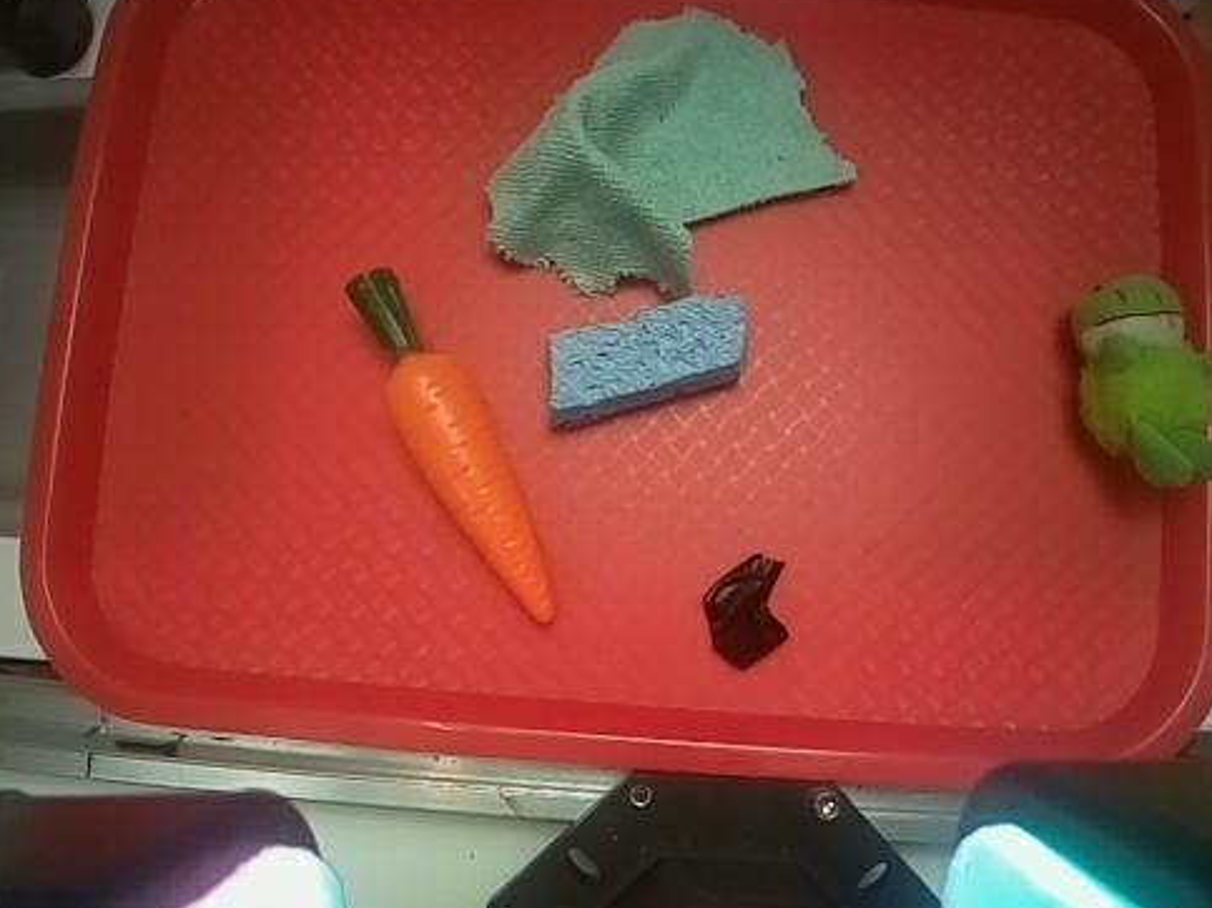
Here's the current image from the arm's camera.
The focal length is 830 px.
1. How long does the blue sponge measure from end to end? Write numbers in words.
seven centimetres
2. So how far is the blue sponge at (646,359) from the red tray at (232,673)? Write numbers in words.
eighteen centimetres
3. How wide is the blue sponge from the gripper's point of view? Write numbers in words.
three centimetres
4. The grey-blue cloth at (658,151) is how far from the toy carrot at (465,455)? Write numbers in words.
thirteen centimetres
